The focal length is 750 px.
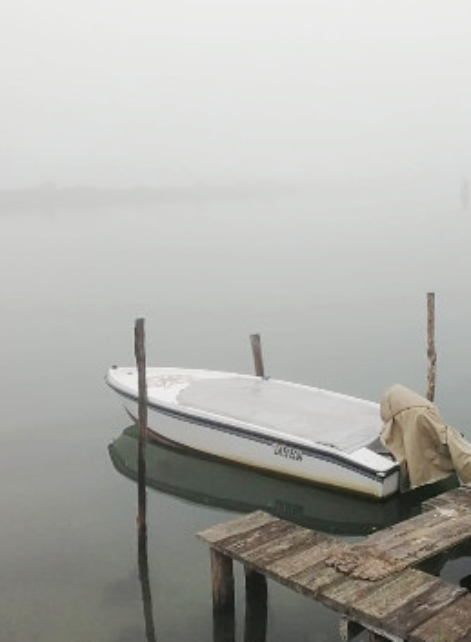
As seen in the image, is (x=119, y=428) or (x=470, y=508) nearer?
(x=470, y=508)

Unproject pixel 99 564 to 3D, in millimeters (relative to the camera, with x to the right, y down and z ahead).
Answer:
(-2359, 4266, 13901)

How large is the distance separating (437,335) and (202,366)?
10497 mm

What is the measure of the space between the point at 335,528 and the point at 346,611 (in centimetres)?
613

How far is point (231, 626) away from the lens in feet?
35.4

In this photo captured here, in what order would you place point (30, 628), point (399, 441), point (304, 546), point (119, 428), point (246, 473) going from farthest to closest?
point (119, 428)
point (246, 473)
point (399, 441)
point (30, 628)
point (304, 546)

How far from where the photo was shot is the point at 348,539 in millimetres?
14133

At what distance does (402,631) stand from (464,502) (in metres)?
3.43

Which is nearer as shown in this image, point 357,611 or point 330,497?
point 357,611

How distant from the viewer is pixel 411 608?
8246 millimetres

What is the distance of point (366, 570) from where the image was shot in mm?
9055

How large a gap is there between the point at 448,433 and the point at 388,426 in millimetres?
1135

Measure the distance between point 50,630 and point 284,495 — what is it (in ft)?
18.3

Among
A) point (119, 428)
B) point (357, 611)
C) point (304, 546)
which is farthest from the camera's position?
point (119, 428)

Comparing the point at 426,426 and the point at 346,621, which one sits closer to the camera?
the point at 346,621

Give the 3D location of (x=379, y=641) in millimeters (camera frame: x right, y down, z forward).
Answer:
(1608, 3543, 8601)

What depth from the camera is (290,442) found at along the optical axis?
15.0 metres

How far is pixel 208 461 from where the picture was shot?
56.7 feet

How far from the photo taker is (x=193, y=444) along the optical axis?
1719cm

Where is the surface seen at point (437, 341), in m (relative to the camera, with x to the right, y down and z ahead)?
(8.51, 0.89, 31.40)

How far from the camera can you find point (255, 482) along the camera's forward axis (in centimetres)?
1644

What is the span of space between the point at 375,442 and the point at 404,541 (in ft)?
16.5

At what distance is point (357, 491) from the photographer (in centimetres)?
1432
